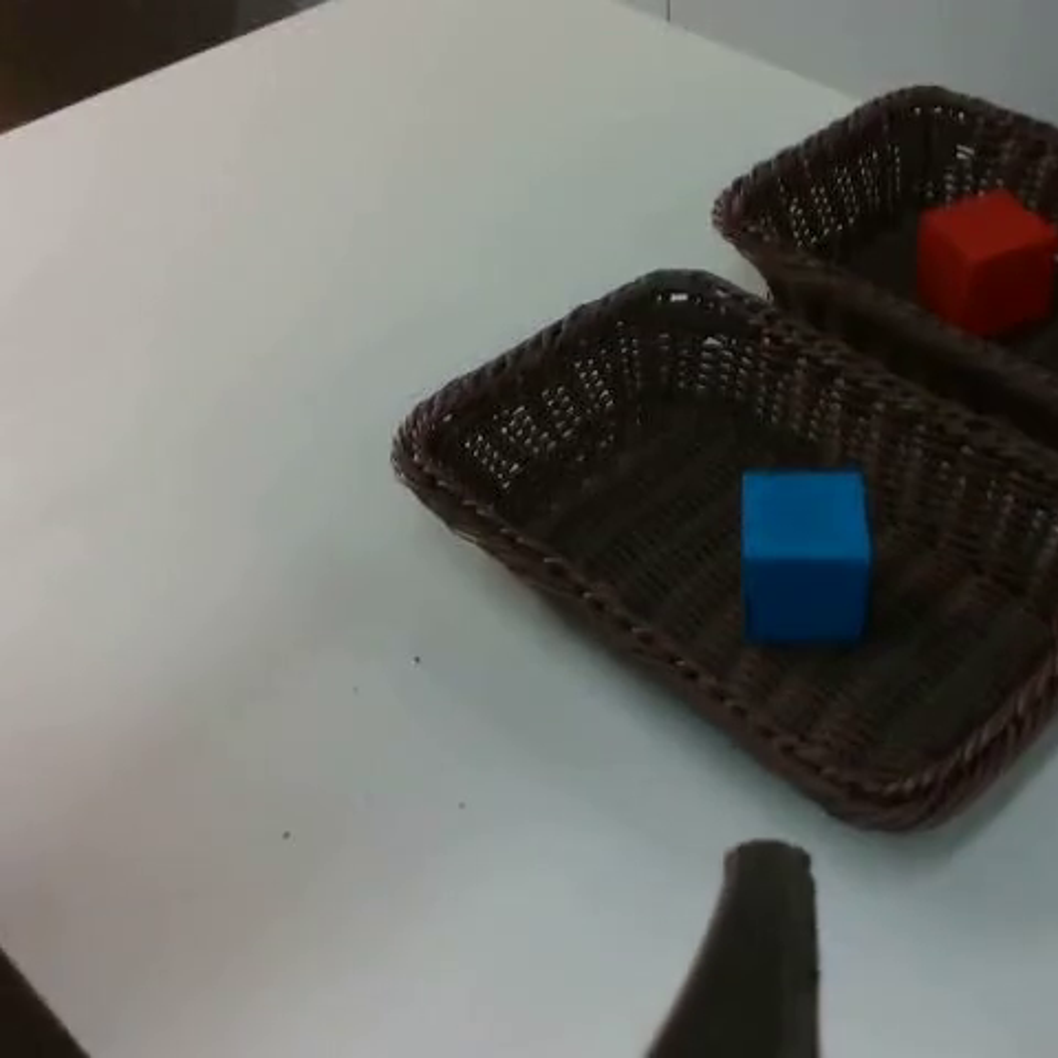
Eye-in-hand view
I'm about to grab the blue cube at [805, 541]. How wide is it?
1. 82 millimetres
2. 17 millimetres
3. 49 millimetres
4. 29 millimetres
3
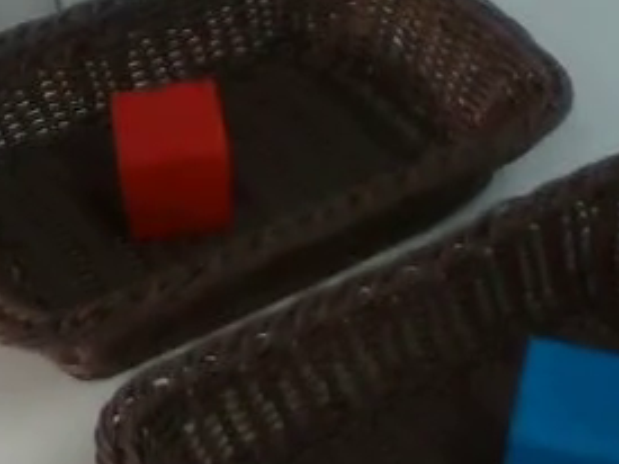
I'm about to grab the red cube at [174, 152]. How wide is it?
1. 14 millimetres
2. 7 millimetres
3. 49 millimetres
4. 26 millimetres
3
